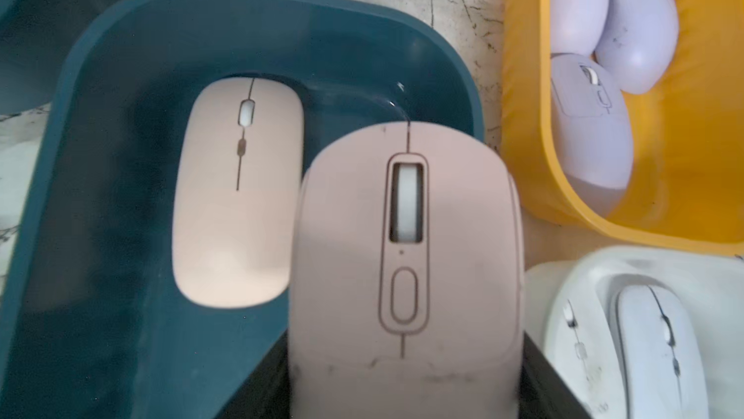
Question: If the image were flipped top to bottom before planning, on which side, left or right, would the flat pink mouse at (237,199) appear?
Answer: Left.

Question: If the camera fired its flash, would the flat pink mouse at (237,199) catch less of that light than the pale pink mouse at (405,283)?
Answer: Yes.

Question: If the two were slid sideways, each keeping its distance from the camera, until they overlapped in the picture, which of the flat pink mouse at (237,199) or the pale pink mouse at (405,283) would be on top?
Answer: The pale pink mouse.

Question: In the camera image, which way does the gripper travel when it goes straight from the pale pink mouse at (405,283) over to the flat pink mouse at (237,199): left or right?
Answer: Left.

